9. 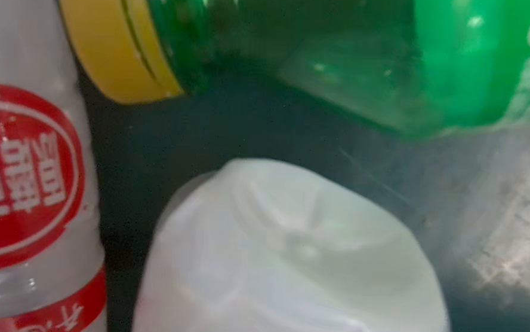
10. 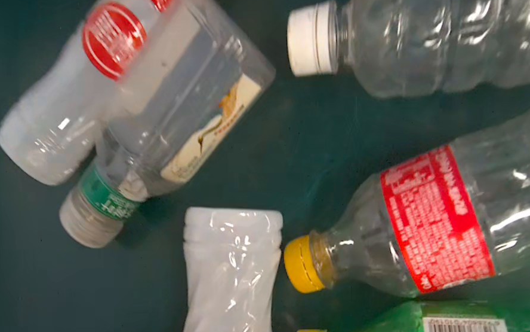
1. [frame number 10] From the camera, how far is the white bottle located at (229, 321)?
20.1 cm, roughly.
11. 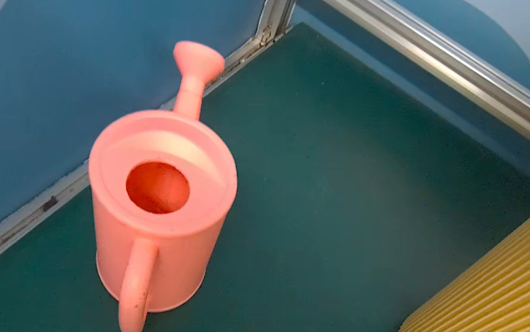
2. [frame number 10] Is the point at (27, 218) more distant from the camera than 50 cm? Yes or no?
no
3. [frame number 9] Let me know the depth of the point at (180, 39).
It's about 7.9 cm away.
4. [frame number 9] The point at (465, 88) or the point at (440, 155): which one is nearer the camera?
The point at (465, 88) is nearer.
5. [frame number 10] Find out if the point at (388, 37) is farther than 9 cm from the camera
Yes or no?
yes
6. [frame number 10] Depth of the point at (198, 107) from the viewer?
I'd say 21.9 cm.
